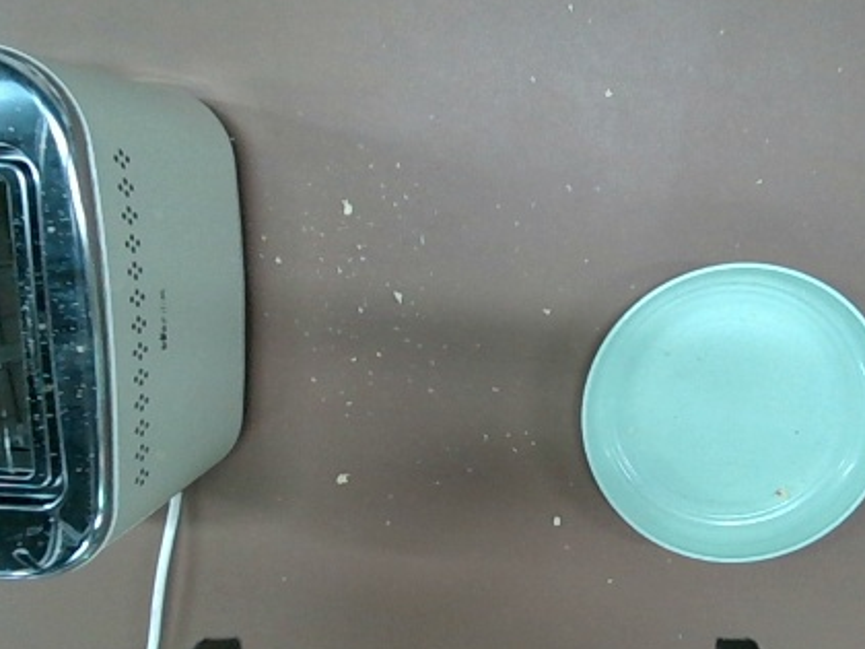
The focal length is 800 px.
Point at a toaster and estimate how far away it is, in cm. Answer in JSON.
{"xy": [56, 281], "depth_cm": 34.8}
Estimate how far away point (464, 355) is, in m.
0.53
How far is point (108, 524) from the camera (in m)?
0.38
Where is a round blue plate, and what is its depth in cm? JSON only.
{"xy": [738, 415], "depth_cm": 52.9}
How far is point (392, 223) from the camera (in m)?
0.52
